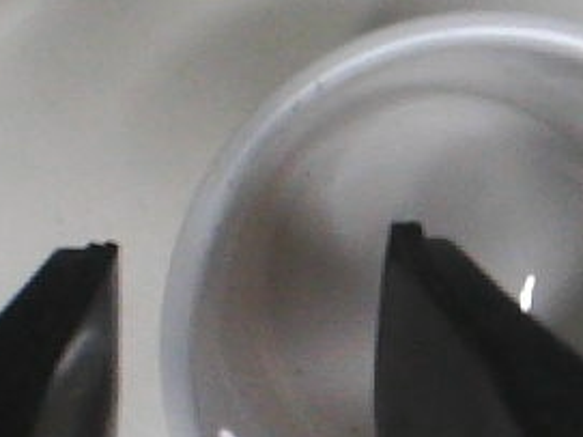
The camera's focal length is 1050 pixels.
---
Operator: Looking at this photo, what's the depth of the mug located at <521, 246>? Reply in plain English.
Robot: From the viewpoint of this photo, the mug located at <521, 246> is 9.3 inches away.
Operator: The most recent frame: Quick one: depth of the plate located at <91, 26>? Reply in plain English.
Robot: In camera coordinates, the plate located at <91, 26> has a depth of 9.3 inches.
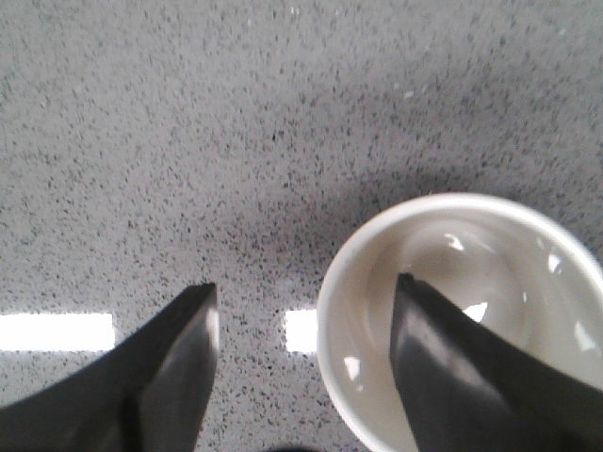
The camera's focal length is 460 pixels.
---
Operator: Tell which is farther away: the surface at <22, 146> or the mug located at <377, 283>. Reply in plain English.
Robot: Comparing the surface at <22, 146> with the mug located at <377, 283>, the object at greater depth is the surface at <22, 146>.
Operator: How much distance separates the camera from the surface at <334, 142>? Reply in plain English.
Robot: The distance from the camera to the surface at <334, 142> comes out to 9.9 inches.
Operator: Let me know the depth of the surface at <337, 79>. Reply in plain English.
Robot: The surface at <337, 79> appears at a camera distance of 10.0 inches.
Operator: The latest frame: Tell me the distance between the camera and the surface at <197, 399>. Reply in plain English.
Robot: The image puts the surface at <197, 399> at a depth of 3.9 inches.
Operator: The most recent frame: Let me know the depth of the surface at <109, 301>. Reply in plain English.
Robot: Along the camera's viewing axis, the surface at <109, 301> is 10.9 inches out.
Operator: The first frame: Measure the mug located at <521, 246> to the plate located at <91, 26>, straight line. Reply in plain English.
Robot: Straight-line distance, the mug located at <521, 246> to the plate located at <91, 26>: 4.2 inches.
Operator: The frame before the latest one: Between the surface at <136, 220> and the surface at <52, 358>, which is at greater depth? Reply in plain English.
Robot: From the camera's viewpoint, the farther of the surface at <136, 220> and the surface at <52, 358> is the surface at <136, 220>.
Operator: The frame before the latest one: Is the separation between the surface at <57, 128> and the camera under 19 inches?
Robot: Yep
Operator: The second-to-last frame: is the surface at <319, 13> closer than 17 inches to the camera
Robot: Yep
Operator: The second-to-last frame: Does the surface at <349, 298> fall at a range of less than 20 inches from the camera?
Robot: Yep
